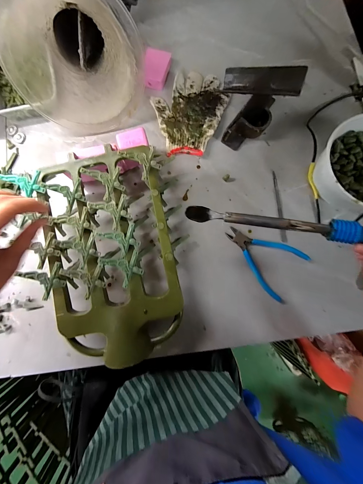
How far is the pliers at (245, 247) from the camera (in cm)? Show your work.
Edge pixels: (231, 227), (282, 302)
Physical size across the view ≈ 17.1 cm
Size in the image = √((282 - 231)² + (302 - 227)²) = 91 px
Focal length ≈ 200 px
Distance = focal length · physical size / size in the image = 200 · 17.1 / 91 = 37.6 cm
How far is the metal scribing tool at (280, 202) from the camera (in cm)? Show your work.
Edge pixels: (274, 171), (284, 243)
Physical size across the view ≈ 14.3 cm
Size in the image = √((284 - 274)² + (243 - 171)²) = 73 px
Distance = focal length · physical size / size in the image = 200 · 14.3 / 73 = 39.2 cm
